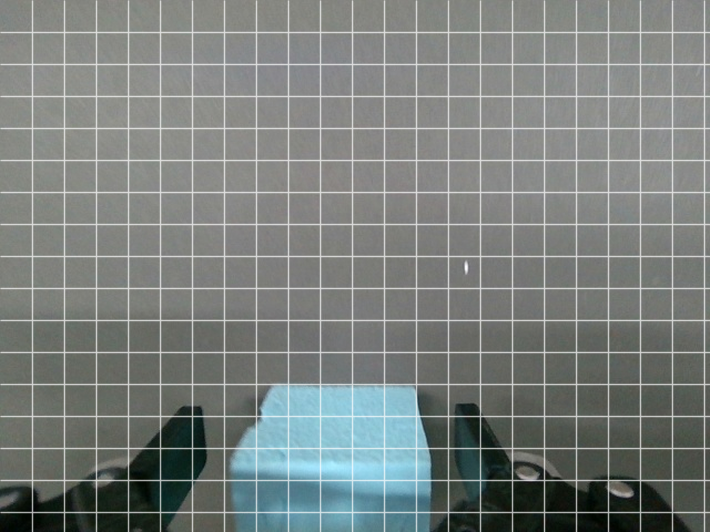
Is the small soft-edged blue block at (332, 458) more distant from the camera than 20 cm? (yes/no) no
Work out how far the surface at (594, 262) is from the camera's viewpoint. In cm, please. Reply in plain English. In camera coordinates, the surface at (594, 262) has a depth of 16.6 cm.
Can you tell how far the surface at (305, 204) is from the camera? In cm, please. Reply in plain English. Relative to the camera, the surface at (305, 204) sits at a depth of 16.8 cm.
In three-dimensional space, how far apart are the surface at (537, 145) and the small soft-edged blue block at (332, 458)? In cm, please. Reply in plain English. The vector from the surface at (537, 145) to the small soft-edged blue block at (332, 458) has a length of 13.3 cm.
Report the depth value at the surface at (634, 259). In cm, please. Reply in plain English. The estimated depth of the surface at (634, 259) from the camera is 16.6 cm.
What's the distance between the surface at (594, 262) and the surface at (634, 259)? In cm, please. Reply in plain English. The surface at (594, 262) and the surface at (634, 259) sit about 1.5 cm from each other.
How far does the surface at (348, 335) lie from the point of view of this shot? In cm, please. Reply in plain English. The scene depth at the surface at (348, 335) is 17.2 cm.
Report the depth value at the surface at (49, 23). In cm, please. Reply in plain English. Seen from the camera, the surface at (49, 23) lies at a depth of 16.5 cm.
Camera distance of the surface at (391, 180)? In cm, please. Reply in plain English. The surface at (391, 180) is at a depth of 16.5 cm.
